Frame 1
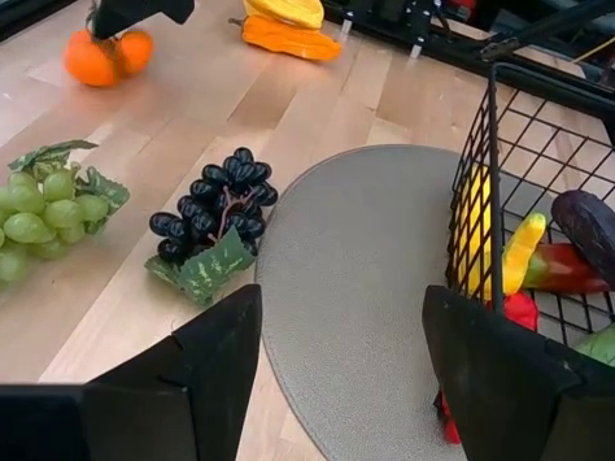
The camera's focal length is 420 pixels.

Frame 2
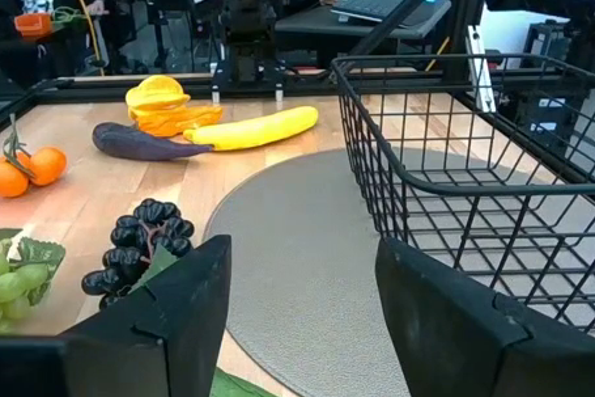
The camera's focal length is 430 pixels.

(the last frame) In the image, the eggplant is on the left.
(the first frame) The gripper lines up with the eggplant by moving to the right.
